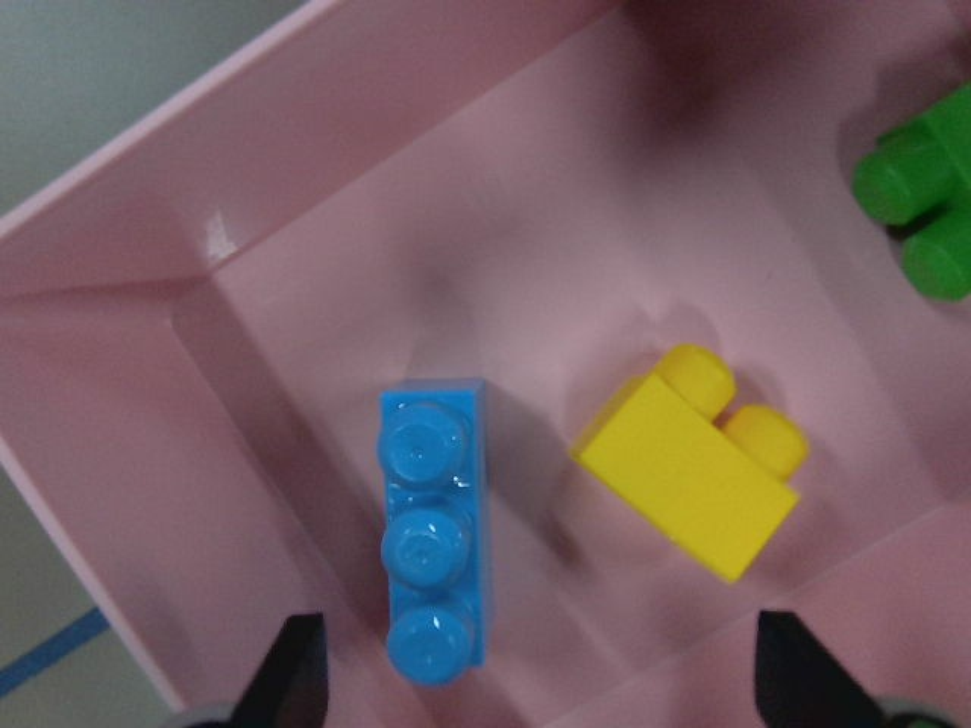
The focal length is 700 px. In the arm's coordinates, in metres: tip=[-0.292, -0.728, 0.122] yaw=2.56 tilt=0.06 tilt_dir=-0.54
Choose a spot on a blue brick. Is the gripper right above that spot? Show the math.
Blue brick: pixel (433, 420)
Spot straight below the gripper: (538, 478)
Offset right in the image ≈ -0.033 m
Offset up in the image ≈ 0.034 m
Image right, in the arm's axes = (cos(yaw), sin(yaw)) = (cos(2.56), sin(2.56)) = (-0.836, 0.549)
Image up, in the arm's axes = (-sin(yaw), cos(yaw)) = (-0.549, -0.836)
Move = offset right × image right + offset up × image up = -0.033 × (-0.836, 0.549) + 0.034 × (-0.549, -0.836) = (0.009, -0.047) m
Goal = tip + move = (-0.292, -0.728) + (0.009, -0.047) = (-0.283, -0.775) m
Length of the move = √(0.009² + (-0.047)²) = 0.048 m
Lined up (within 0.02 m)? 0.048 ≥ 0.02, so no
